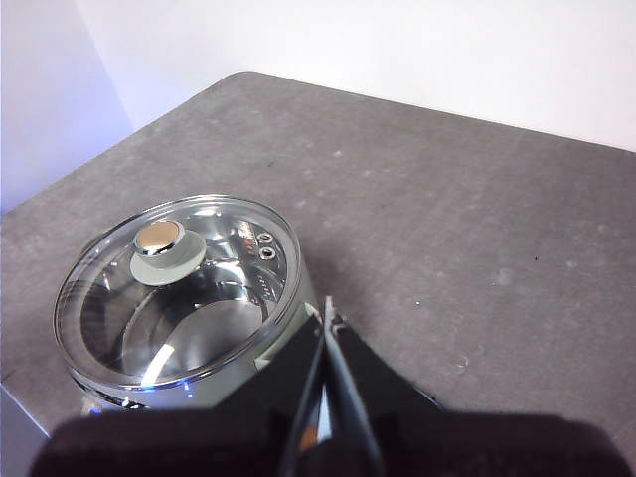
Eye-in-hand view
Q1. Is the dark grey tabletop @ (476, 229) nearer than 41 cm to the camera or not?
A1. nope

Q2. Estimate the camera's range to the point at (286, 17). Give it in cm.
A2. 93.1 cm or so.

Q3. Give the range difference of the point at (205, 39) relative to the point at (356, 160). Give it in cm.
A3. That's about 34.3 cm.

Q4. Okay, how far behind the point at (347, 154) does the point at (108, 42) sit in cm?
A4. Around 58.2 cm, I think.

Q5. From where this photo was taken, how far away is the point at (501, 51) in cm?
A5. Roughly 72.6 cm.

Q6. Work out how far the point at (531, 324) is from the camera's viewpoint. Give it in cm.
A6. Estimated at 50.7 cm.

